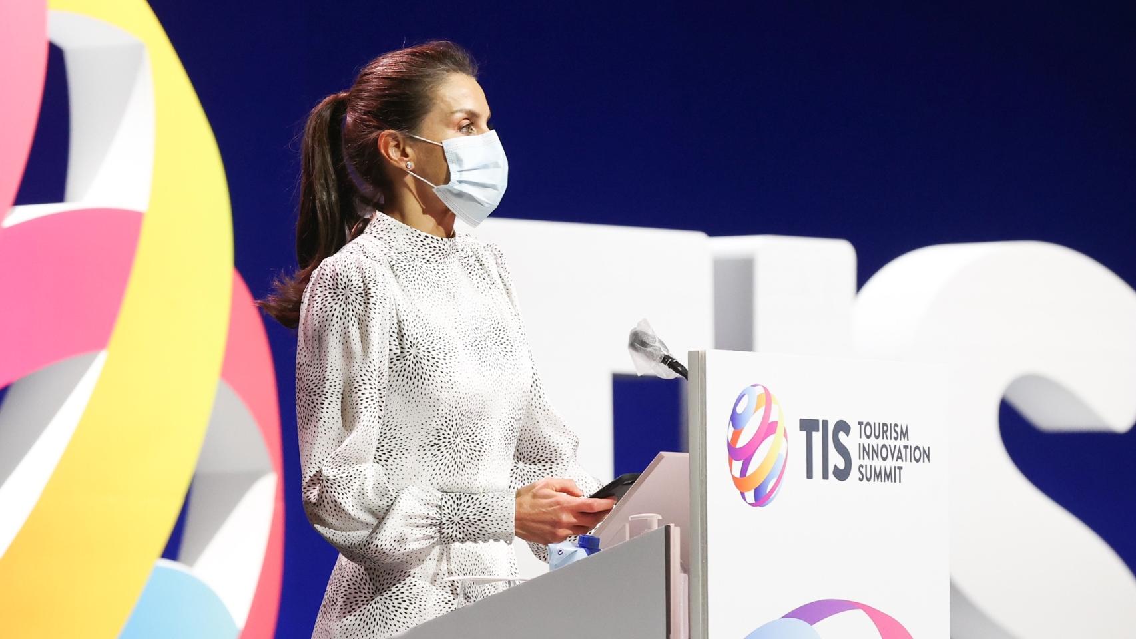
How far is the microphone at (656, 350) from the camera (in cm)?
787.7
